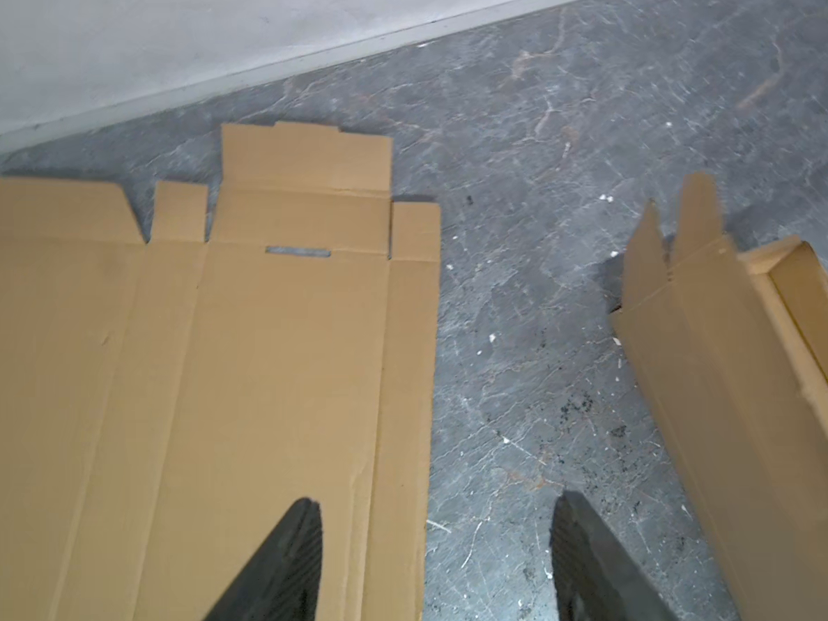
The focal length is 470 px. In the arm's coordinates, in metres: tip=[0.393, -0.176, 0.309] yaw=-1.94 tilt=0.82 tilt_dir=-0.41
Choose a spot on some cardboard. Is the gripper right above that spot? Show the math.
Cardboard: pixel (100, 394)
Where the gripper would land: (415, 466)
Offset right in the image ≈ -0.251 m
Offset up in the image ≈ 0.052 m
Image right, in the arm's axes = (cos(yaw), sin(yaw)) = (cos(-1.94), sin(-1.94)) = (-0.361, -0.933)
Image up, in the arm's axes = (-sin(yaw), cos(yaw)) = (0.933, -0.361)
Move = offset right × image right + offset up × image up = -0.251 × (-0.361, -0.933) + 0.052 × (0.933, -0.361) = (0.139, 0.215) m
Goal = tip + move = (0.393, -0.176) + (0.139, 0.215) = (0.532, 0.039) m
Length of the move = √(0.139² + 0.215²) = 0.256 m
Lined up (within 0.02 m)? 0.256 ≥ 0.02, so no
